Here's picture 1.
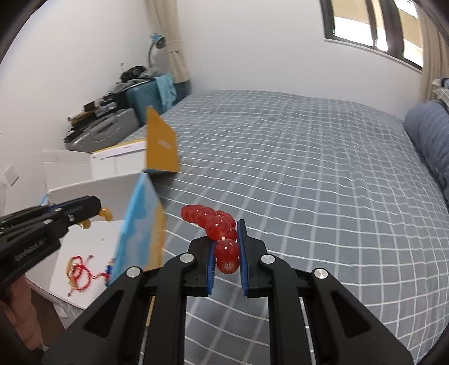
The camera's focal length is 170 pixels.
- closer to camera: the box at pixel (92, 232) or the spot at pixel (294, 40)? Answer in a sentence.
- It's the box at pixel (92, 232).
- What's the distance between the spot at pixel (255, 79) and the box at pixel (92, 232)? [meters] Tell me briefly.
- Looks like 1.148 m.
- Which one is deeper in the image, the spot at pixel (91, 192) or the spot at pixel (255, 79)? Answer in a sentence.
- The spot at pixel (255, 79) is further.
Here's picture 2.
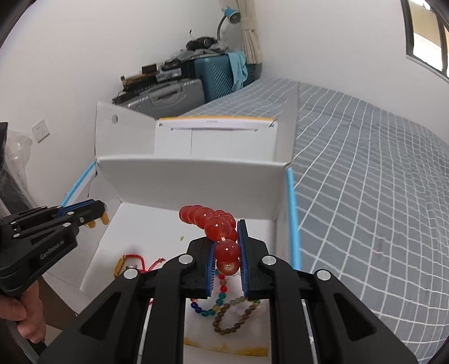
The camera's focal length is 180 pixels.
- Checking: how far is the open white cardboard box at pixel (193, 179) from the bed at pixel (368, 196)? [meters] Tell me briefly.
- Close to 0.390 m.
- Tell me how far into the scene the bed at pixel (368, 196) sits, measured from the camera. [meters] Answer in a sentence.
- I'd say 0.313 m.
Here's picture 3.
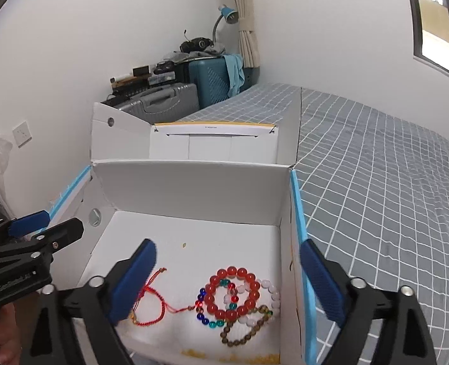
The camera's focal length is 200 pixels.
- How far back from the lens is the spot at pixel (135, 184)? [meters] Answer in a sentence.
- Its depth is about 0.306 m.
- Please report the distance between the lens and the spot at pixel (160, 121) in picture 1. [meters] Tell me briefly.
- 0.337 m or so.
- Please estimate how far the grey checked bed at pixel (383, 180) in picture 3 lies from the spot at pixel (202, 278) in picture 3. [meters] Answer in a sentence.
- It's about 0.530 m.
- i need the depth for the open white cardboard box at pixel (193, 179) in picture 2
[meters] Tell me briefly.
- 0.260 m.
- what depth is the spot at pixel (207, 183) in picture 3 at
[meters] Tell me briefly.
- 0.283 m, roughly.
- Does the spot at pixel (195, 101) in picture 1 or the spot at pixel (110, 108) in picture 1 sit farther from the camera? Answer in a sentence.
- The spot at pixel (195, 101) in picture 1 is more distant.
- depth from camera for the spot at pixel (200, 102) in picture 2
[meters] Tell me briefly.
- Estimated at 0.894 m.
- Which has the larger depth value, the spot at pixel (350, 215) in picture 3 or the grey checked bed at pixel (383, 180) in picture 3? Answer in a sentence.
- The grey checked bed at pixel (383, 180) in picture 3 is deeper.
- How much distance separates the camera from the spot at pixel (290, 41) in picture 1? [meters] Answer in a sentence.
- The spot at pixel (290, 41) in picture 1 sits about 0.716 m away.
